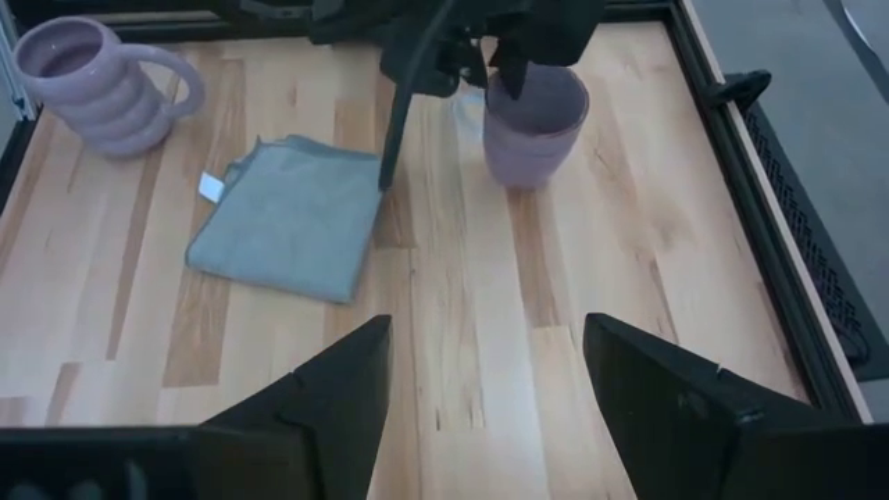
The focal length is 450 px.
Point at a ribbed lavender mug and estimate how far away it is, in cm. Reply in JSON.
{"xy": [525, 165], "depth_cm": 39.2}
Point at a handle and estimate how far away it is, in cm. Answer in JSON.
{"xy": [131, 50], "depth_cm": 39.5}
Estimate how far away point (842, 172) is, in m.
1.524
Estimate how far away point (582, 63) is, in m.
0.526
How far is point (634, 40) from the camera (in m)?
0.542
